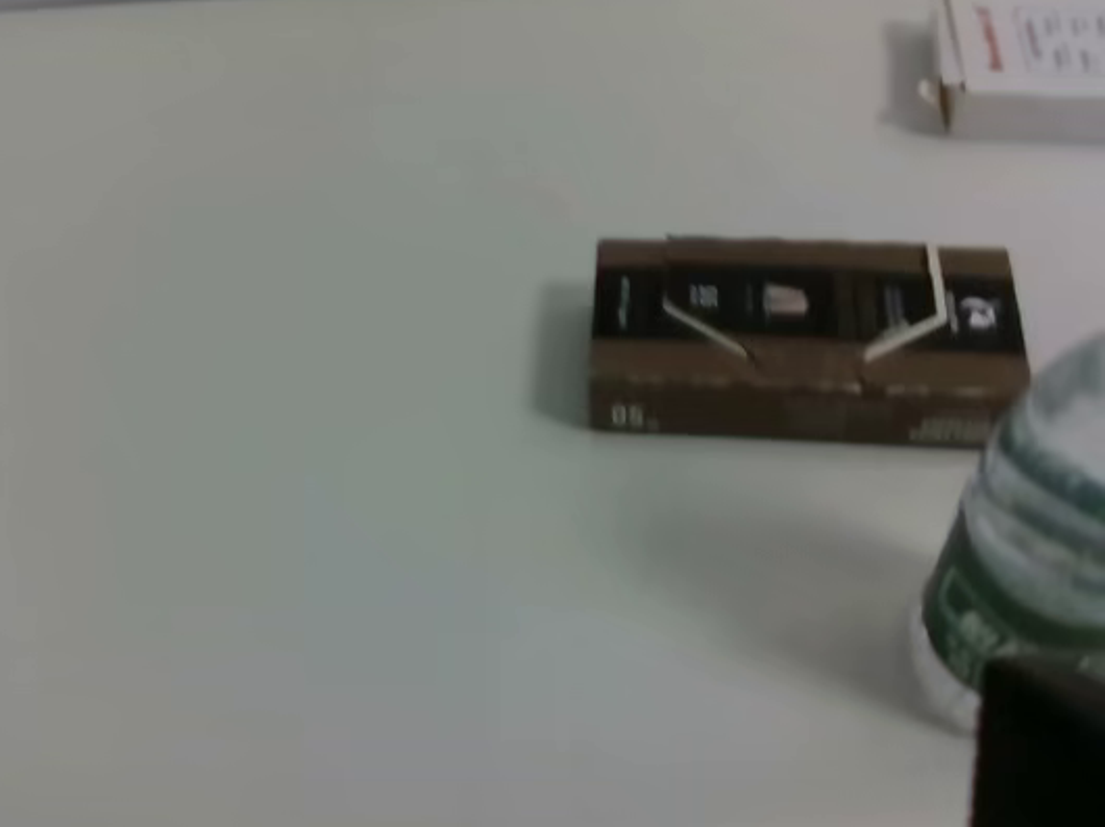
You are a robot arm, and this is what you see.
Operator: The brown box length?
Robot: Roughly 15.0 centimetres.
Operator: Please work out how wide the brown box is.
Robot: Roughly 7.7 centimetres.
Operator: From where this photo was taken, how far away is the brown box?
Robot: About 45.4 centimetres.
